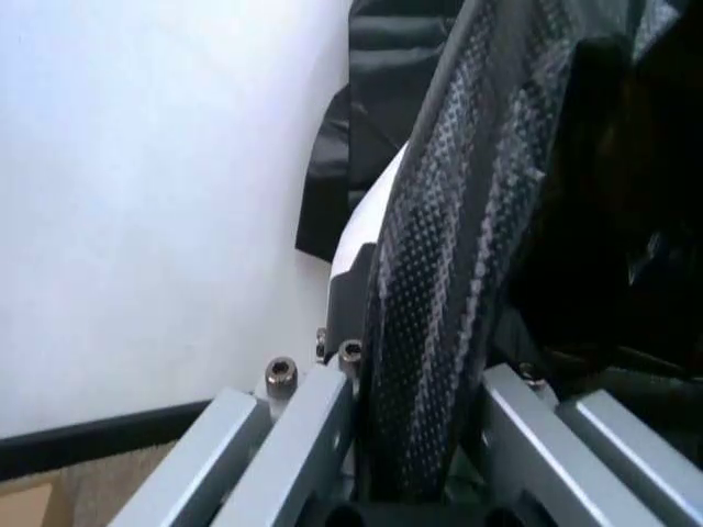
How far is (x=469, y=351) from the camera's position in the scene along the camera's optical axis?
0.074 m

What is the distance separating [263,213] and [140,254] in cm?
14.4

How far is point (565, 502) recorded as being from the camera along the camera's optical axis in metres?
0.061

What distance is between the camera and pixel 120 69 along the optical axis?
1.086ft

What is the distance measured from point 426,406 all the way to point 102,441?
571mm

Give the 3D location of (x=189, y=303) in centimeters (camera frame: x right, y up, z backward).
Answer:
(-20.5, -3.6, -44.8)

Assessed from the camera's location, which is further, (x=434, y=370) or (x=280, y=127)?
(x=280, y=127)

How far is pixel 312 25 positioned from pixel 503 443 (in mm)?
364

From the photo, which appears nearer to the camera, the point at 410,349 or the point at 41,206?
the point at 410,349

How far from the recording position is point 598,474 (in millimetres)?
62

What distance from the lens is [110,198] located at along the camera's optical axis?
0.373m

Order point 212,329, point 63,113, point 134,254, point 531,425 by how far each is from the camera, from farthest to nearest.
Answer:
point 212,329, point 134,254, point 63,113, point 531,425

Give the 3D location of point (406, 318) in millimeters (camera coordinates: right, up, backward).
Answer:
(12, -9, -77)

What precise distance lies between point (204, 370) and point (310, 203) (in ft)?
0.802

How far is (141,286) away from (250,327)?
14.0 centimetres

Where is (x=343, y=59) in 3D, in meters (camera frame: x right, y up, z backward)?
(-0.008, 0.167, -0.383)

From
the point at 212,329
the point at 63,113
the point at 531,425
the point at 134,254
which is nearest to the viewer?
the point at 531,425

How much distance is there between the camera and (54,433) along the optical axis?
0.465 m

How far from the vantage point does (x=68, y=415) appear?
1.519 feet

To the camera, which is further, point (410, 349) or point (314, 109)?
point (314, 109)

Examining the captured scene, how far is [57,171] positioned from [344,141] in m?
0.290

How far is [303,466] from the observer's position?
6.5 cm

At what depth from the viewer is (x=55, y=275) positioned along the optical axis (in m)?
0.388
